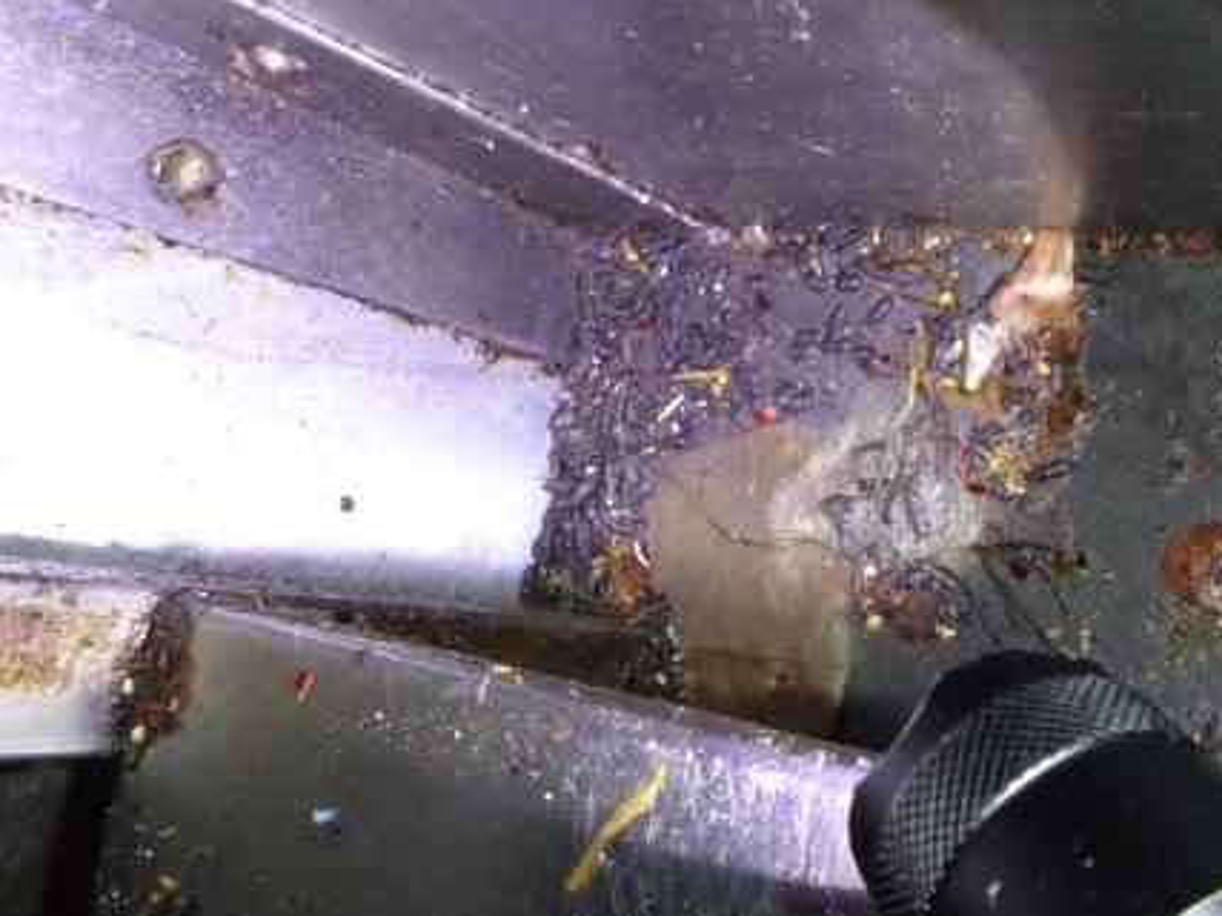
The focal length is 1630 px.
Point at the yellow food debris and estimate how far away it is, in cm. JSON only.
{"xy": [613, 831], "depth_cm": 21.8}
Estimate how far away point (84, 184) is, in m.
0.283
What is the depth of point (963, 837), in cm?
17.5
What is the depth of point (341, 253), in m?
0.321
